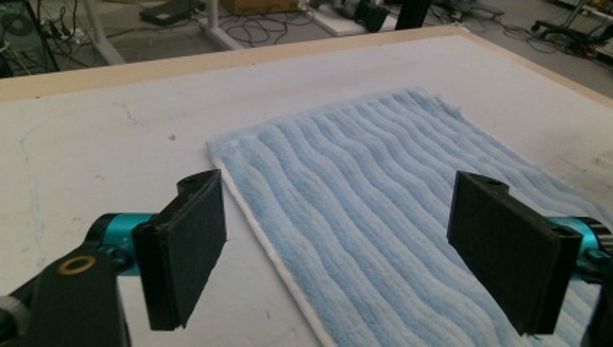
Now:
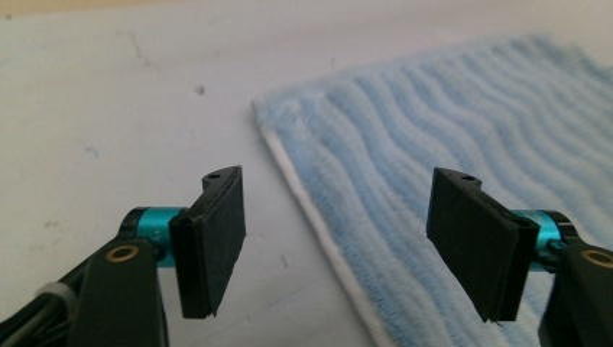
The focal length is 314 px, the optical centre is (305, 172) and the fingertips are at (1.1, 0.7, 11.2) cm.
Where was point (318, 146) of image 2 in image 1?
[249, 166]
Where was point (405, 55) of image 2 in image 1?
[315, 107]
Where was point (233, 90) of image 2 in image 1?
[194, 136]
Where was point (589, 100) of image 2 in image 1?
[441, 130]
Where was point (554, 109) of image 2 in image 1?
[415, 137]
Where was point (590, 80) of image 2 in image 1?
[444, 117]
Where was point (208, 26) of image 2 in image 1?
[178, 95]
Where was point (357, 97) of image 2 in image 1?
[277, 136]
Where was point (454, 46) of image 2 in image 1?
[351, 100]
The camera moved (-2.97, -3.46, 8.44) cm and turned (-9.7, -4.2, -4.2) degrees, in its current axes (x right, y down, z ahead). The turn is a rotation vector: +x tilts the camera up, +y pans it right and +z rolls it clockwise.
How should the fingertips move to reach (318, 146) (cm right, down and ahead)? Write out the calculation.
In image 1: (249, 166)
Lens distortion: small
Corrected for the turn = (249, 166) rotated by (9.7, 4.2, 4.2) degrees = (274, 109)
Disparity in x = 274 - 318 = -44 px
Pixels from centre = 274 - 305 = -31 px
Depth = (focal length · move right - pixels from centre · move ahead) / disparity = (314 · (-2.97) - (-31) · 8.44) / (-44) = (-932.58 - (-261.64)) / (-44) = -670.94 / (-44) = 15.2 cm
Right of the camera = (x - centre x) · depth / focal length = (318 - 305) · 15.2 / 314 = 0.6 cm
Down from the camera = (y - centre y) · depth / focal length = (146 - 172) · 15.2 / 314 = -1.3 cm
Offset = (right, down, depth) - fingertips = (0.6, -1.3, 15.2) - (1.1, 0.7, 11.2) = (-0.5, -2.0, 4.0) cm
If I closed now, would that point be between the fingertips? no
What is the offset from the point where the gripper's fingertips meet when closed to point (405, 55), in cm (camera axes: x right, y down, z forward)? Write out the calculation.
In image 1: (315, 107)
Lens distortion: small
Corrected for the turn = (315, 107) rotated by (9.7, 4.2, 4.2) degrees = (346, 50)
Disparity in x = 346 - 405 = -59 px
Pixels from centre = 346 - 305 = 41 px
Depth = (focal length · move right - pixels from centre · move ahead) / disparity = (314 · (-2.97) - 41 · 8.44) / (-59) = (-932.58 - 346.04) / (-59) = -1278.62 / (-59) = 21.7 cm
Right of the camera = (x - centre x) · depth / focal length = (405 - 305) · 21.7 / 314 = 6.9 cm
Down from the camera = (y - centre y) · depth / focal length = (55 - 172) · 21.7 / 314 = -8.1 cm
Offset = (right, down, depth) - fingertips = (6.9, -8.1, 21.7) - (1.1, 0.7, 11.2) = (5.8, -8.8, 10.5) cm
If I closed now, would that point be between the fingertips? no
